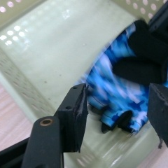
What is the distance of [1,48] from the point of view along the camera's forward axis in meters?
0.262

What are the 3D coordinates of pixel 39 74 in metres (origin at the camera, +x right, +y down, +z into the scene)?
(-0.064, -0.014, 0.233)

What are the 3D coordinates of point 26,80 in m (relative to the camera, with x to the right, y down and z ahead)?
(-0.080, -0.005, 0.228)

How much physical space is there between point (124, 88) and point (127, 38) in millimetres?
52

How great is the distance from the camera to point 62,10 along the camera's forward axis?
0.908 ft

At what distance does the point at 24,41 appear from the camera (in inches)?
10.30

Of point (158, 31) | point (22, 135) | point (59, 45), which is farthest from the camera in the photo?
point (59, 45)

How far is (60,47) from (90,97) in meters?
0.111

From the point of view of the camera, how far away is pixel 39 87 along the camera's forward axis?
225mm

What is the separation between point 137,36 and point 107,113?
8.5cm

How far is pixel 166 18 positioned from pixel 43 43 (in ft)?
0.612

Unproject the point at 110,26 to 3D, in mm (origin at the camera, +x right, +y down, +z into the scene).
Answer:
(44, -94, 247)

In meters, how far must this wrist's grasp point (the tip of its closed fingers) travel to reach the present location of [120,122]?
0.054

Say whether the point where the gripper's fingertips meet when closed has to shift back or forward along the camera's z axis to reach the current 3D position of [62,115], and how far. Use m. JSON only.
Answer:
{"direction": "back", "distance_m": 0.038}

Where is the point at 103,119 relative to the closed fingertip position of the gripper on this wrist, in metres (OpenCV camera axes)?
(-0.005, 0.031, 0.053)

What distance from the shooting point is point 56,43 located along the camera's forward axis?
251 mm

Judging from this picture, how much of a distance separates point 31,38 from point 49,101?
11.5 centimetres

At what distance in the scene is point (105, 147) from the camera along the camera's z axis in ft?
0.589

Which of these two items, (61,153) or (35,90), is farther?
(35,90)

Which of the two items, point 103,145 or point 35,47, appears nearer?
point 103,145

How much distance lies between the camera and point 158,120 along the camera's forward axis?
80 millimetres

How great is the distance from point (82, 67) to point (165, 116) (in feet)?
0.546

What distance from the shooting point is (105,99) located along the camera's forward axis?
16.6 cm

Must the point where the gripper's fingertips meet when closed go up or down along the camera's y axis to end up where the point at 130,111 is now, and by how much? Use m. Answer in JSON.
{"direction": "down", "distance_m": 0.021}

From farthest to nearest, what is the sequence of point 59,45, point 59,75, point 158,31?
point 59,45, point 59,75, point 158,31

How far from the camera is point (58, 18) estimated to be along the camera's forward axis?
0.270 metres

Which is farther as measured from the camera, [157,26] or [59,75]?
[59,75]
